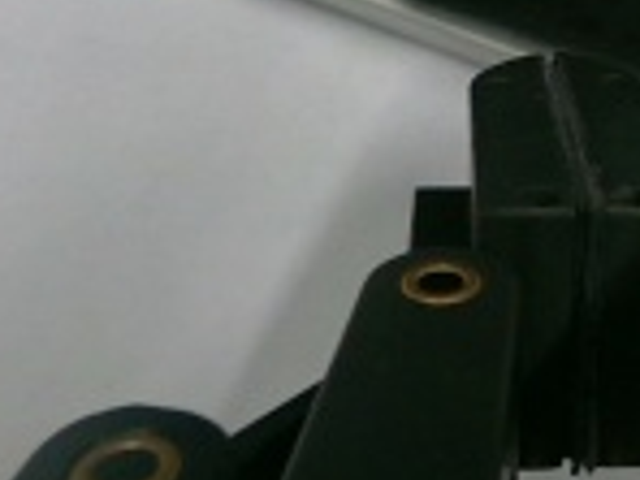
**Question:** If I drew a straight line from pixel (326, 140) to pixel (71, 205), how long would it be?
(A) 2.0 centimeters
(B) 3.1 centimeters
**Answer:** B

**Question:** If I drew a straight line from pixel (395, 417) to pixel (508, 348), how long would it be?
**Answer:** 1.1 centimeters

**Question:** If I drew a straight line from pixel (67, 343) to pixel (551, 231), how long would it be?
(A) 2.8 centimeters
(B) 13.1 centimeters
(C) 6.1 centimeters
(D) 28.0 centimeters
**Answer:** C

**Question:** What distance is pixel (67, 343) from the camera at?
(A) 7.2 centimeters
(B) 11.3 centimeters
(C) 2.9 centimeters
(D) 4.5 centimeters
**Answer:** B

